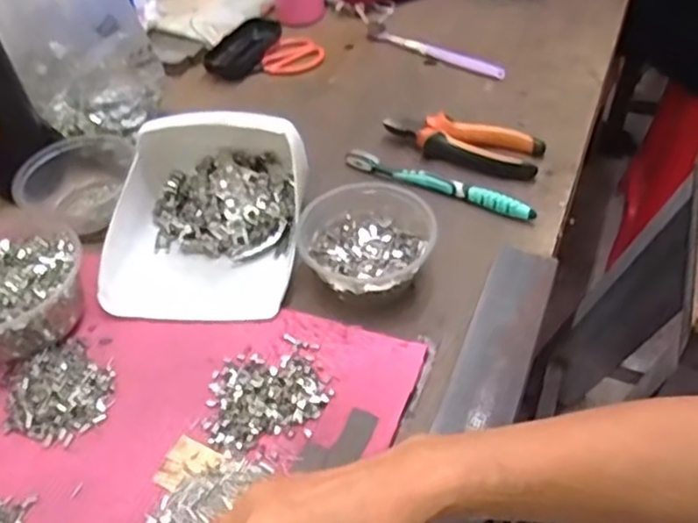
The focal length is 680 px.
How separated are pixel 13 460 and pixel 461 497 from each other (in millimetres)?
301

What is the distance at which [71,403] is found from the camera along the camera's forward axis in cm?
46.7

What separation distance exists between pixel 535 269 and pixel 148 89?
41.9 centimetres

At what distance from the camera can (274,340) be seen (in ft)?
1.653

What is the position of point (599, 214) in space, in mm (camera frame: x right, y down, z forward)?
(605, -113, 1649)

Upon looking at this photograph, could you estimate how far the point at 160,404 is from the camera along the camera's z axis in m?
0.474

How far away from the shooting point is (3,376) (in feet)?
1.630

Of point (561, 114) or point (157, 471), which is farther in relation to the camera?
point (561, 114)

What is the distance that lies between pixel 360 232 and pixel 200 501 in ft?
0.786

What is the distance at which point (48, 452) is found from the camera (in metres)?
0.453

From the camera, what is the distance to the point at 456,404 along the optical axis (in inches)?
18.47

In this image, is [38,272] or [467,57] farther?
[467,57]

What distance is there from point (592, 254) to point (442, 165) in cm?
105.9

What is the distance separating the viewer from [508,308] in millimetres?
516

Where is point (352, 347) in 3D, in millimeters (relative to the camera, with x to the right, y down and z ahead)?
(3, 62, 495)

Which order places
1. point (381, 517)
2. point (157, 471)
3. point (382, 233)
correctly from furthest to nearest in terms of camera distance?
point (382, 233) → point (157, 471) → point (381, 517)

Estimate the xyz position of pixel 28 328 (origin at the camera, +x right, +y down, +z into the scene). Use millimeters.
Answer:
(-225, 47, 478)

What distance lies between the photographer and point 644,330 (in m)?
0.956

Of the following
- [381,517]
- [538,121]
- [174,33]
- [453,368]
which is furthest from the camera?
[174,33]

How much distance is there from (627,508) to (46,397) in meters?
0.370

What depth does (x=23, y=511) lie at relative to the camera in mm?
423

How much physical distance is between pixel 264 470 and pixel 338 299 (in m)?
0.148

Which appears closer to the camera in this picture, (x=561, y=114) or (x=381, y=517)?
(x=381, y=517)
